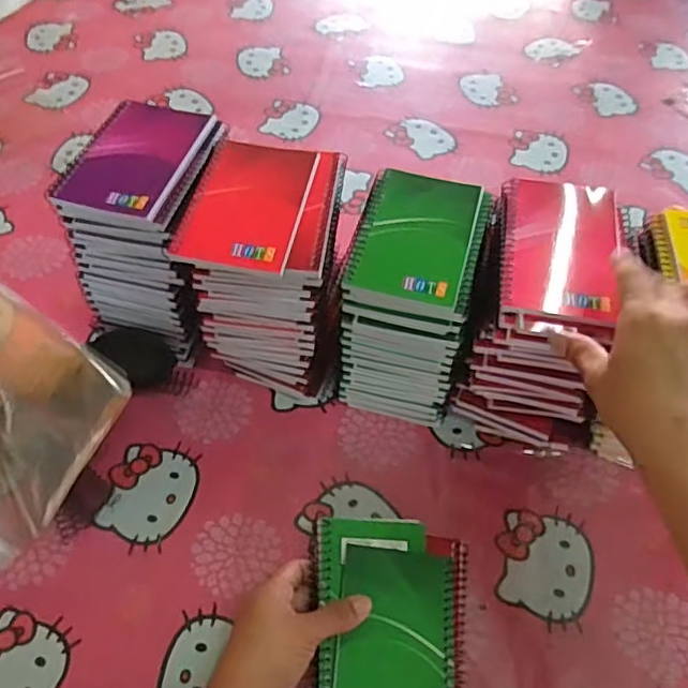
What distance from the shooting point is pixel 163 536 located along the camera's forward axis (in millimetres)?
486

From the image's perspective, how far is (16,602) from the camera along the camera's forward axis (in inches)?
17.93

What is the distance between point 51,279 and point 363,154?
0.38m

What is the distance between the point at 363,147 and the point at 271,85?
18.6 cm

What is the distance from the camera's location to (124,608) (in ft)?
1.49

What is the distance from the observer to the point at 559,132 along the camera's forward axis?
0.80 meters

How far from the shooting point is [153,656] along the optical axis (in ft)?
1.43

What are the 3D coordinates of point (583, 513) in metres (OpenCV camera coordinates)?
(0.195, 0.139, 0.503)

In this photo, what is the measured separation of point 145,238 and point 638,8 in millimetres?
953

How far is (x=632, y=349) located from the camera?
33.5 centimetres

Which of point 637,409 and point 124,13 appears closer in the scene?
point 637,409

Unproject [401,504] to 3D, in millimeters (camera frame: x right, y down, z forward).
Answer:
(47, 132, 507)

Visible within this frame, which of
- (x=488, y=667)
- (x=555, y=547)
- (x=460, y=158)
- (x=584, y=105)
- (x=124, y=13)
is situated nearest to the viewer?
(x=488, y=667)

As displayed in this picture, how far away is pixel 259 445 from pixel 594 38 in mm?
821

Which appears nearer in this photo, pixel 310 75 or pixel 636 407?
pixel 636 407

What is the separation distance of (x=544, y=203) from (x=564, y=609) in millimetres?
305

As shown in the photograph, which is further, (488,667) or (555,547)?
(555,547)

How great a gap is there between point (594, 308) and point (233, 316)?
10.53 inches

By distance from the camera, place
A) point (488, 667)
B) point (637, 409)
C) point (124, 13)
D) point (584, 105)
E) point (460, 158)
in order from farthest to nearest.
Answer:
point (124, 13)
point (584, 105)
point (460, 158)
point (488, 667)
point (637, 409)

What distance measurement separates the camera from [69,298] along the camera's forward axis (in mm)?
617

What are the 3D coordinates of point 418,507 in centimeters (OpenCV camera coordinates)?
(6.1, 13.3, 50.4)

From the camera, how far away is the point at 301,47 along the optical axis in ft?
2.97

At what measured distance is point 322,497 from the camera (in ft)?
1.66
